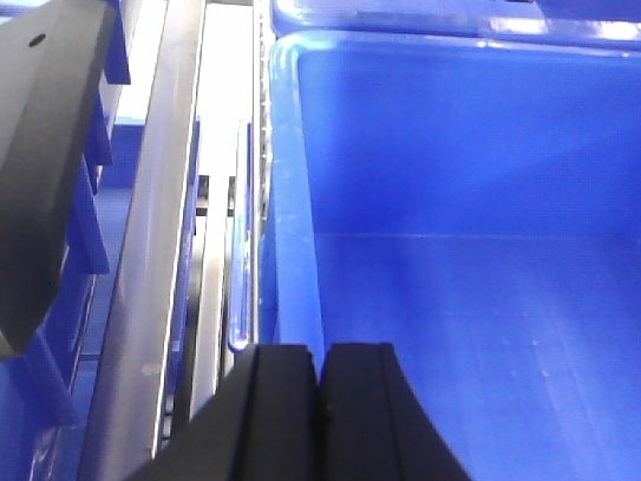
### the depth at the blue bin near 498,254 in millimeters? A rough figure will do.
462 millimeters

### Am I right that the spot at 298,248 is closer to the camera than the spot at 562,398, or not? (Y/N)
Y

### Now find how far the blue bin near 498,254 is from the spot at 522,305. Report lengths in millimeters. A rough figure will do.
45 millimeters

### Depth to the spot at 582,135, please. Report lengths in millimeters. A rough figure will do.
401 millimeters

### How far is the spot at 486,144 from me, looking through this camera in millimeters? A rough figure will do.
400 millimeters

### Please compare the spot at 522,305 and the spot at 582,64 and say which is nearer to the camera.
The spot at 582,64

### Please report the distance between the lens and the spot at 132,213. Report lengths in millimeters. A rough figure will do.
410 millimeters

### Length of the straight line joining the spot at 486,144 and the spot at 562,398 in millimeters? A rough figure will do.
175 millimeters

